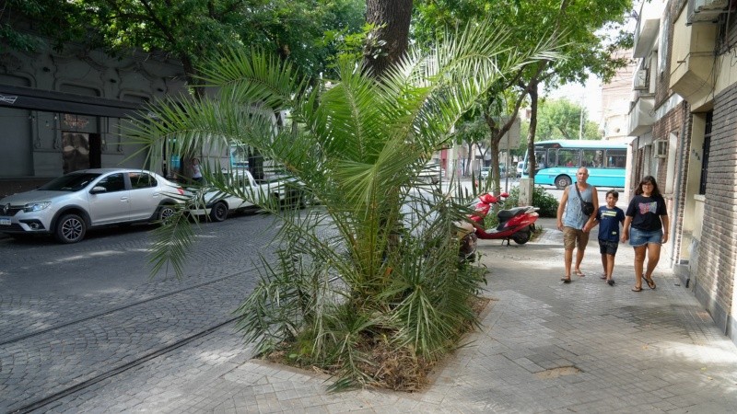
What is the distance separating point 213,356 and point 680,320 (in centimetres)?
519

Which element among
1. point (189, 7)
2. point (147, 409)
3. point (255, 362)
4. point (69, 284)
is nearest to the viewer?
point (147, 409)

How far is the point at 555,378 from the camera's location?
15.2ft

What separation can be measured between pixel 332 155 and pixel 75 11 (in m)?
12.7

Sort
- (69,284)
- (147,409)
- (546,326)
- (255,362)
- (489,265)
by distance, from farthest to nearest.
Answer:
(489,265) → (69,284) → (546,326) → (255,362) → (147,409)

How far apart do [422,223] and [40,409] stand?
345cm

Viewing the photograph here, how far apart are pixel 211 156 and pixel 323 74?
16.9 meters

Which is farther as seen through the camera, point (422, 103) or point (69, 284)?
point (69, 284)

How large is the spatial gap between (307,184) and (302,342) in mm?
1429

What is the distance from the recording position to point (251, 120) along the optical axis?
489 centimetres

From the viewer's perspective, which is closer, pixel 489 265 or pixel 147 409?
pixel 147 409

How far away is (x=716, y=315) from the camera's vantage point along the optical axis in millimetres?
6203

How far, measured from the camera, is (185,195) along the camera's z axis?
15.7ft

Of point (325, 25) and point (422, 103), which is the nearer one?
point (422, 103)

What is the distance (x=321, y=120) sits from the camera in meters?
4.97

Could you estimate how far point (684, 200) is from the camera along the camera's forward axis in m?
9.01

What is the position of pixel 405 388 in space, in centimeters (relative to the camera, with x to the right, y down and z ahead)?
(29, 143, 431)

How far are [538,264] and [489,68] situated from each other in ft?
19.7

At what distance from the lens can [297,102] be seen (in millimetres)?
5102

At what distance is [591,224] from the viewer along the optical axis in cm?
833

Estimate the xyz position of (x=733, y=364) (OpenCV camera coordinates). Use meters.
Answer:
(3.29, 1.42, 4.95)

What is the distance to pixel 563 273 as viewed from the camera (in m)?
9.11

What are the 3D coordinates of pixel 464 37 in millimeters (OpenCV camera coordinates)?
(867, -1531, 4953)
